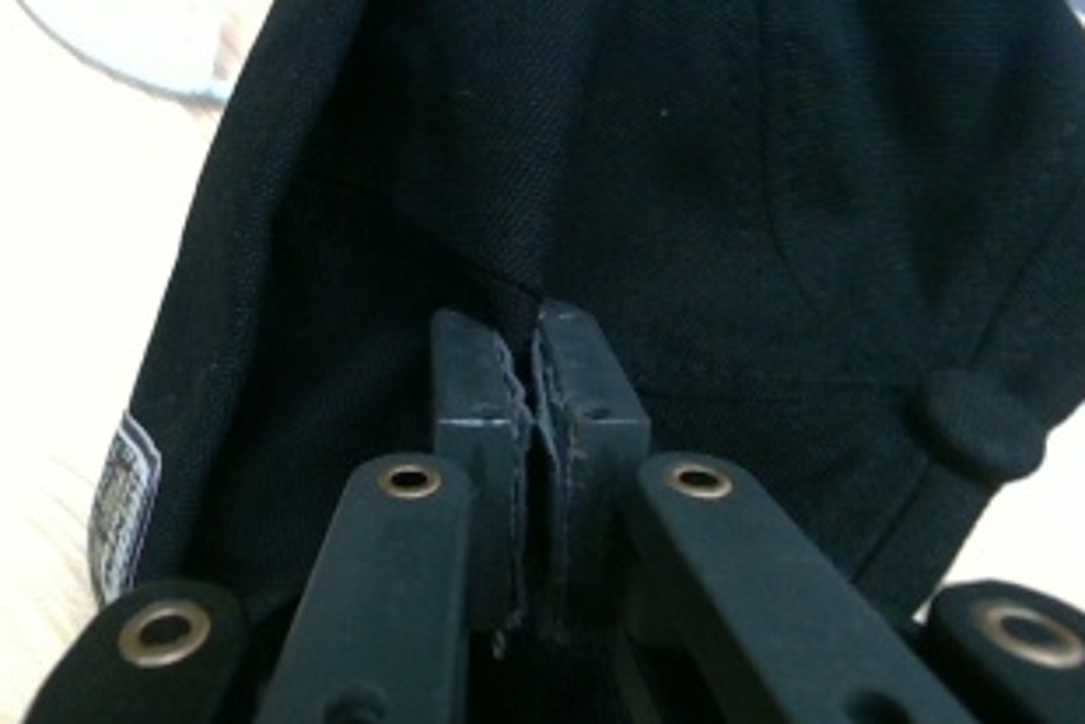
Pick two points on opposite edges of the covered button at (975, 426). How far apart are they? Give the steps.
Actual size ~ 2.8 cm
Opposite edges: (920, 386), (1033, 468)
Size in pixels = sqrt((1033 - 920)**2 + (468 - 386)**2) = 140 px
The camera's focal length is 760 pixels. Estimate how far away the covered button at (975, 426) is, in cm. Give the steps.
Depth = focal length * actual size / size in pixels = 760 * 2.8 / 140 = 15.2 cm
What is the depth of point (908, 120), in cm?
14.5
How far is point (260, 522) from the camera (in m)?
0.121
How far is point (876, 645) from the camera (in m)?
0.051
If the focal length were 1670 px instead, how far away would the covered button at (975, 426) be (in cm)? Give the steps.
Depth = focal length * actual size / size in pixels = 1670 * 2.8 / 140 = 33.4 cm
